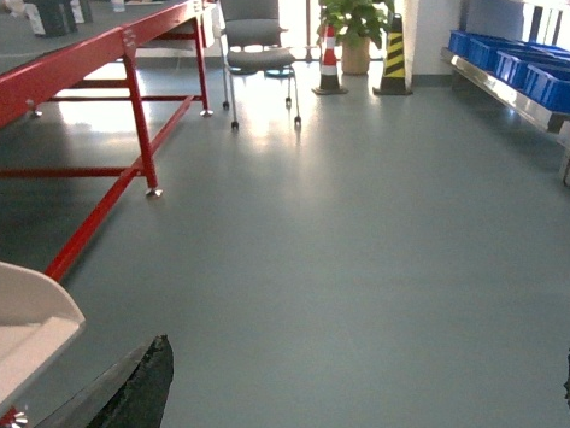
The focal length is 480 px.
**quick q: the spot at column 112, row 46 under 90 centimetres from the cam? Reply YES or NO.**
NO.

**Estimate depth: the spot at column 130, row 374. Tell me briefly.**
Roughly 8 centimetres.

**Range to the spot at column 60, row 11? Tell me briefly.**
Roughly 188 centimetres from the viewpoint.

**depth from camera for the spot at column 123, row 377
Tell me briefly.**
Roughly 8 centimetres.

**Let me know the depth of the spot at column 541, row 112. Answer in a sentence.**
That's 255 centimetres.

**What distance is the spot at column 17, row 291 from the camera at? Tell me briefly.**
Approximately 30 centimetres.

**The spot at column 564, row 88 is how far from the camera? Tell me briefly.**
About 247 centimetres from the camera.

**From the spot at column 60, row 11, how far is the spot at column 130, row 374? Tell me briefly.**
Estimated: 211 centimetres.

